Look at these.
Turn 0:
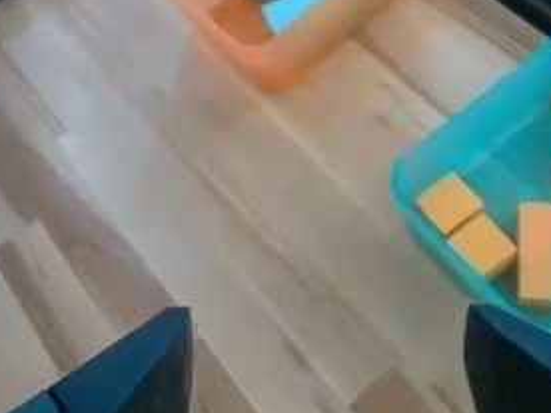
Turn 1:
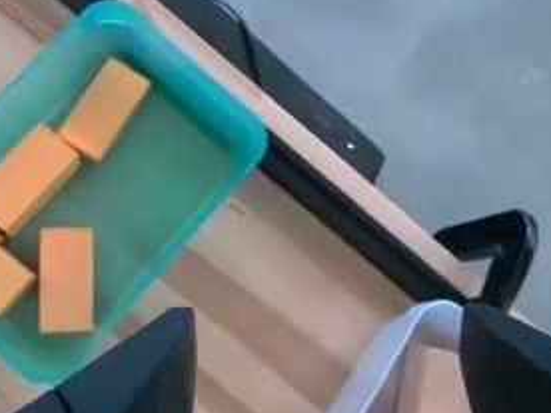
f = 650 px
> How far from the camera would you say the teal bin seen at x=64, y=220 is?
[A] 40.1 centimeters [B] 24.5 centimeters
A
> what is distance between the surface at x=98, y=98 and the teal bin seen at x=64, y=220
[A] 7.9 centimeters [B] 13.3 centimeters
A
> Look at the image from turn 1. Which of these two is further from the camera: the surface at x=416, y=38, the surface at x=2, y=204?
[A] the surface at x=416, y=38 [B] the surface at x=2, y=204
A
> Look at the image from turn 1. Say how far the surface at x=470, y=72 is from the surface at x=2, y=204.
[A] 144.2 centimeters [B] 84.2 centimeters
A
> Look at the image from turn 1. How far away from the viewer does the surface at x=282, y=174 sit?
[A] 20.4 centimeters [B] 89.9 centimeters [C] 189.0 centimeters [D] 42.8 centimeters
D
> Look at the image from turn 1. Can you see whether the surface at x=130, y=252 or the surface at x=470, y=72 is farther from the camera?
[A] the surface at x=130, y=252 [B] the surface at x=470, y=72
B
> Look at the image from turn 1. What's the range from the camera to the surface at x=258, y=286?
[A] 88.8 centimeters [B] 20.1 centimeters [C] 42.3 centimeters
C
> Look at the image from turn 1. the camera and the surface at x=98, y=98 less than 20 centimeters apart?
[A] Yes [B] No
B
